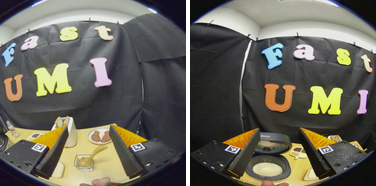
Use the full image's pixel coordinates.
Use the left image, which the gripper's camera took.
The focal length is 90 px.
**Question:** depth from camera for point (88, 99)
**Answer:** About 74.3 cm from the camera.

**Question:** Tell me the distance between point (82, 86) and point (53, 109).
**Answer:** The distance is about 36.9 cm.

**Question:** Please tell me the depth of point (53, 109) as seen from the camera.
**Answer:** I'd say 69.7 cm.

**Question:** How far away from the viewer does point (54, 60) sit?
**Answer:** 69.5 cm or so.

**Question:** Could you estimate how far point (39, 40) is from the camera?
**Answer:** About 62.1 cm from the camera.

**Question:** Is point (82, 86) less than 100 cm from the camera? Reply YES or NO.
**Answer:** YES

